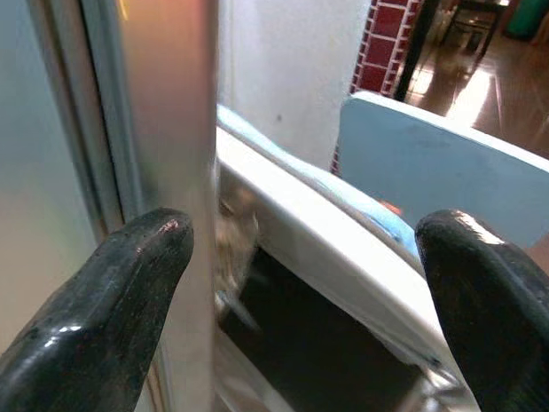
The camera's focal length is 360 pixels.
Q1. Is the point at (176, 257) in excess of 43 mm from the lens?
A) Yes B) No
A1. A

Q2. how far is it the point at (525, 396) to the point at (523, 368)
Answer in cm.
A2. 0.5 cm

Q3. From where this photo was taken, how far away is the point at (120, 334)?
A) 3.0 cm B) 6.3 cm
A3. B

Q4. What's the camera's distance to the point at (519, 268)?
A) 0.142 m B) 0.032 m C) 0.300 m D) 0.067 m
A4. D

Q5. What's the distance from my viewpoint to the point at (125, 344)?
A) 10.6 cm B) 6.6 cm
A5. B

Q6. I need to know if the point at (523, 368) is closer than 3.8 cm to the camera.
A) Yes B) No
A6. B

